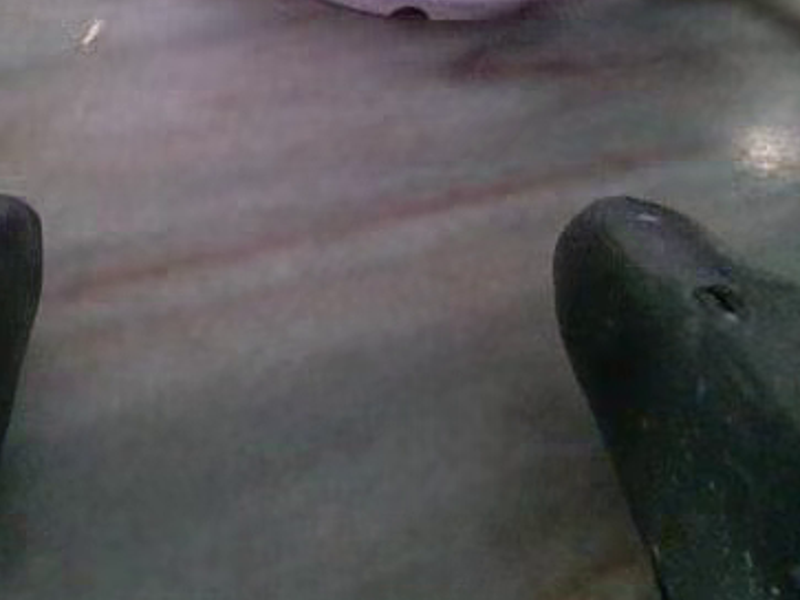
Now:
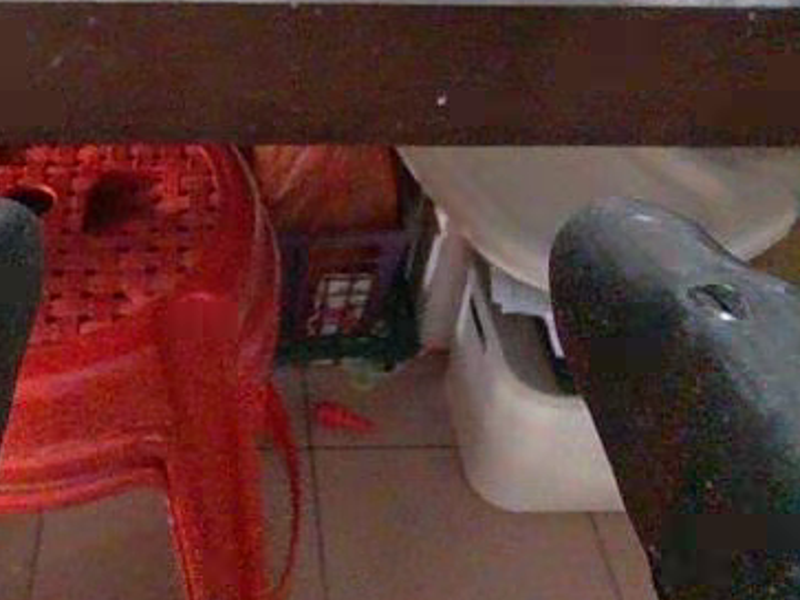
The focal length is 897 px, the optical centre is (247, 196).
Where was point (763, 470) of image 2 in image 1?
on the gripper
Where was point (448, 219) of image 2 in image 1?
hidden
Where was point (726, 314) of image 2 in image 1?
on the gripper
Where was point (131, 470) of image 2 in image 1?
out of view
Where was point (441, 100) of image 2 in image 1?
out of view
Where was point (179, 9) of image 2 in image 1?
out of view
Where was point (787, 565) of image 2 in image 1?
on the gripper
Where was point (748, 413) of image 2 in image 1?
on the gripper
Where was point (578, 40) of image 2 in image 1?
out of view
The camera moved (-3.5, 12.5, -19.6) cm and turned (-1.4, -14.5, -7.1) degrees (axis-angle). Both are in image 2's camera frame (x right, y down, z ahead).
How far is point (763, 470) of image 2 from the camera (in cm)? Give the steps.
Match in image 1: it moves with the camera, so can't triangulate
Estimated depth ~ 6.3 cm
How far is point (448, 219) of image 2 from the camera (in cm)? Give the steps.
Match in image 1: hidden, so can't triangulate
Estimated depth ~ 88.1 cm
